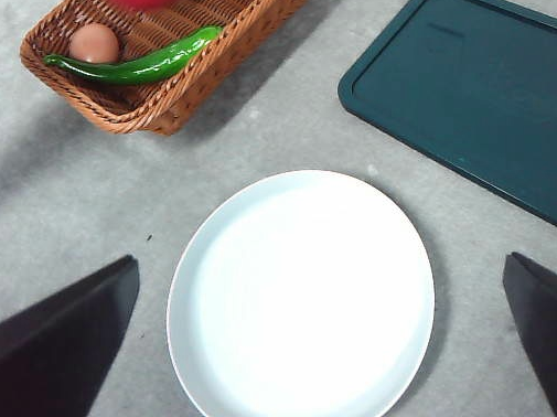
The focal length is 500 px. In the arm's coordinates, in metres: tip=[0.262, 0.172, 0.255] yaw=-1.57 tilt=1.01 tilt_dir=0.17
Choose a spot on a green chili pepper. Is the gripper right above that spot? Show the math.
Green chili pepper: at (141, 63)
Spot straight below the gripper: (415, 409)
Gap right in the image ~ -0.212 m
Gap up in the image ~ 0.279 m
Image right, in the arm's axes = (cos(yaw), sin(yaw)) = (cos(-1.57), sin(-1.57)) = (0.001, -1.000)
Image up, in the arm's axes = (-sin(yaw), cos(yaw)) = (1.000, 0.001)
Move = gap right * image right + gap up * image up = -0.212 * (0.001, -1.000) + 0.279 * (1.000, 0.001) = (0.279, 0.212) m
Goal = tip + move = (0.262, 0.172) + (0.279, 0.212) = (0.541, 0.384) m
Distance to move = sqrt(0.279**2 + 0.212**2) = 0.350 m
Lined up (within 0.02 m)? 0.350 >= 0.02, so no
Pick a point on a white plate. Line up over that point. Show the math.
White plate: at (302, 297)
Spot straight below the gripper: (415, 409)
Gap right in the image ~ -0.070 m
Gap up in the image ~ 0.070 m
Image right, in the arm's axes = (cos(yaw), sin(yaw)) = (cos(-1.57), sin(-1.57)) = (0.001, -1.000)
Image up, in the arm's axes = (-sin(yaw), cos(yaw)) = (1.000, 0.001)
Move = gap right * image right + gap up * image up = -0.070 * (0.001, -1.000) + 0.070 * (1.000, 0.001) = (0.070, 0.070) m
Goal = tip + move = (0.262, 0.172) + (0.070, 0.070) = (0.332, 0.242) m
Distance to move = sqrt(0.070**2 + 0.070**2) = 0.099 m
Lined up to begin with (within 0.02 m)? 0.099 >= 0.02, so no
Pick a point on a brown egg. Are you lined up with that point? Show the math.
Brown egg: at (95, 42)
Spot straight below the gripper: (415, 409)
Gap right in the image ~ -0.259 m
Gap up in the image ~ 0.307 m
Image right, in the arm's axes = (cos(yaw), sin(yaw)) = (cos(-1.57), sin(-1.57)) = (0.001, -1.000)
Image up, in the arm's axes = (-sin(yaw), cos(yaw)) = (1.000, 0.001)
Move = gap right * image right + gap up * image up = -0.259 * (0.001, -1.000) + 0.307 * (1.000, 0.001) = (0.307, 0.259) m
Goal = tip + move = (0.262, 0.172) + (0.307, 0.259) = (0.569, 0.431) m
Distance to move = sqrt(0.307**2 + 0.259**2) = 0.402 m
Lined up (within 0.02 m)? 0.402 >= 0.02, so no
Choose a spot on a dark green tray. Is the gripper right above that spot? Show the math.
Dark green tray: at (511, 108)
Spot straight below the gripper: (415, 409)
Gap right in the image ~ 0.097 m
Gap up in the image ~ 0.204 m
Image right, in the arm's axes = (cos(yaw), sin(yaw)) = (cos(-1.57), sin(-1.57)) = (0.001, -1.000)
Image up, in the arm's axes = (-sin(yaw), cos(yaw)) = (1.000, 0.001)
Move = gap right * image right + gap up * image up = 0.097 * (0.001, -1.000) + 0.204 * (1.000, 0.001) = (0.204, -0.097) m
Goal = tip + move = (0.262, 0.172) + (0.204, -0.097) = (0.466, 0.075) m
Distance to move = sqrt(0.204**2 + (-0.097)**2) = 0.226 m
Lined up (within 0.02 m)? 0.226 >= 0.02, so no
